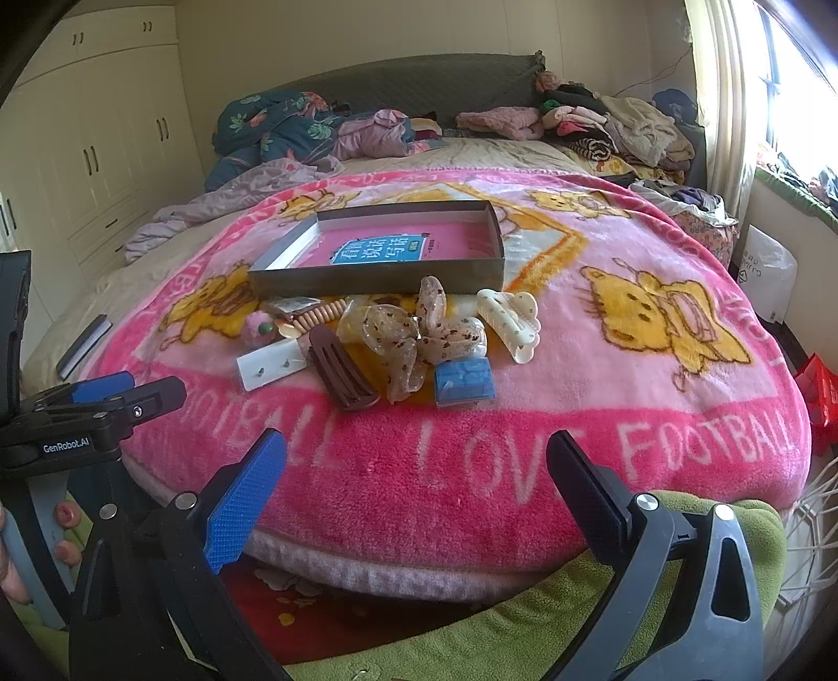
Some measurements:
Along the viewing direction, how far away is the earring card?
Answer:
Looks like 27.9 centimetres.
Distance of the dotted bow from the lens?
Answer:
26.0 centimetres.
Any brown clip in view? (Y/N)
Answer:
Y
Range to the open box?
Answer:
I'd estimate 33.7 centimetres.
